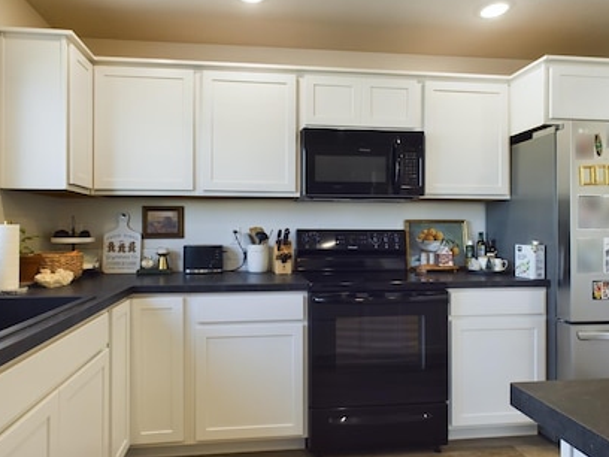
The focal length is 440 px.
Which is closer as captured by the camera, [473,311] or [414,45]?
[473,311]

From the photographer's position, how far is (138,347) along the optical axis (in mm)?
2060

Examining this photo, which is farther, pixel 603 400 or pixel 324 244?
pixel 324 244

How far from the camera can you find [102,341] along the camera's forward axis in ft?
5.50

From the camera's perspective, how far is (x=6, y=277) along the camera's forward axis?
181cm

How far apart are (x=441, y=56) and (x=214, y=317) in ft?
7.76

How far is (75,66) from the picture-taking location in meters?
2.26

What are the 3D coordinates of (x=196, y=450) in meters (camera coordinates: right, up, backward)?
(-0.56, -1.15, -2.18)

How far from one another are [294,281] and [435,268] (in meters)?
1.10

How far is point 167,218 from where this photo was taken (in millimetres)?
2779

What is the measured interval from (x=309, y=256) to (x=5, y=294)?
1.64 m

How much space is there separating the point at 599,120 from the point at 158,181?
2482 mm

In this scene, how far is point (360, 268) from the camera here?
2.84 metres

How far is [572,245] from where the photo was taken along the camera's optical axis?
2318 mm

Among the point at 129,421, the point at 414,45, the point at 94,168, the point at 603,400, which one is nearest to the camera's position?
the point at 603,400

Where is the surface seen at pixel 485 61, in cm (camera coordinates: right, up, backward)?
(126, 114, -324)

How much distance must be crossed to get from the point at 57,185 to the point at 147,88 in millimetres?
749

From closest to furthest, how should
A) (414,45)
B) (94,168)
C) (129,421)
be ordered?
1. (129,421)
2. (94,168)
3. (414,45)

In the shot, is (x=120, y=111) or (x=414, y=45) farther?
(x=414, y=45)

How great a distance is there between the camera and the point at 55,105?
216 centimetres

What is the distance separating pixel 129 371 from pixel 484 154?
236 centimetres

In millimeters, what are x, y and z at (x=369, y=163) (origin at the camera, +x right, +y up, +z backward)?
(372, 365, -2625)

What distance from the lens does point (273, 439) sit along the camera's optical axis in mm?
2235
